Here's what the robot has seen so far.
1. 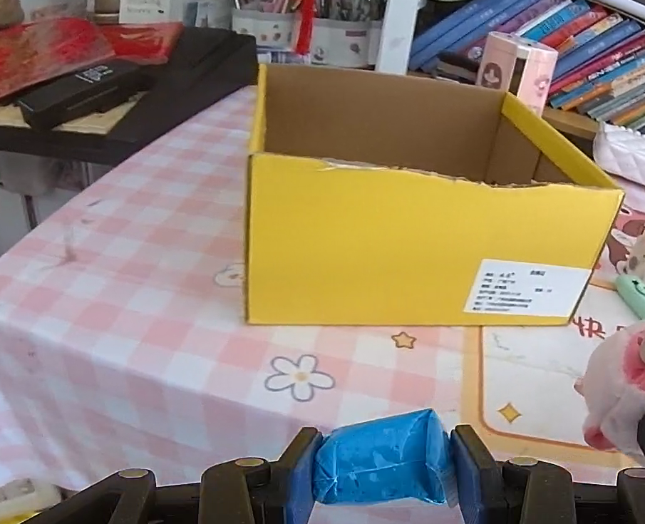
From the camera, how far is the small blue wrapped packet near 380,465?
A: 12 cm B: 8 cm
A
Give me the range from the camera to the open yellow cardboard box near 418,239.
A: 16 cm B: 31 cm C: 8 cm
B
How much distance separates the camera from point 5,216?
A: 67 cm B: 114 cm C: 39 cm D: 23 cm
B
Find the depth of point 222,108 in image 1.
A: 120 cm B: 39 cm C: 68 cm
C
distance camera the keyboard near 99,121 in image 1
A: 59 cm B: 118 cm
A
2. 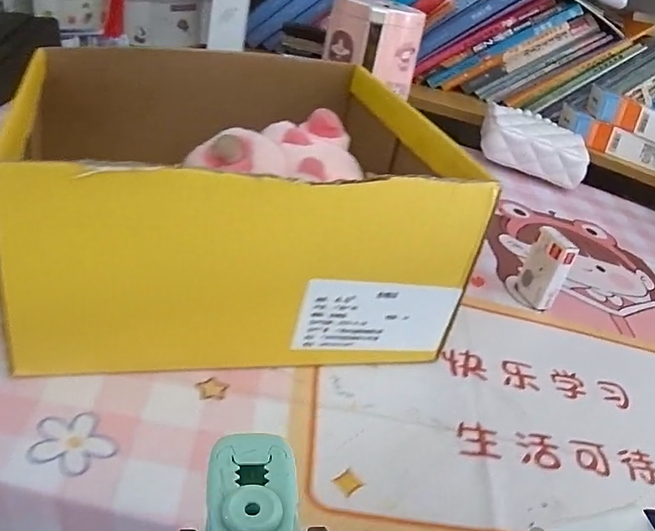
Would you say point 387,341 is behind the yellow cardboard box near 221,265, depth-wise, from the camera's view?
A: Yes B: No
A
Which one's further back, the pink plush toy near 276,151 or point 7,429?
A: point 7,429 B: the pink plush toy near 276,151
B
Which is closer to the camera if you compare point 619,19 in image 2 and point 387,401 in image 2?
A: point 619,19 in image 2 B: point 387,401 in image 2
B
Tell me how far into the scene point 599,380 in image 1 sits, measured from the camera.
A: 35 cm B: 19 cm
B
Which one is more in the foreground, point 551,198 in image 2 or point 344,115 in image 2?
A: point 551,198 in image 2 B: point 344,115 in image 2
B
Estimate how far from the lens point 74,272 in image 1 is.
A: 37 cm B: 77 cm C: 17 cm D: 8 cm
A
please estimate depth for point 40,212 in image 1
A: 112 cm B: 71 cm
A
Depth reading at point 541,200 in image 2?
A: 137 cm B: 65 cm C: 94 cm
B
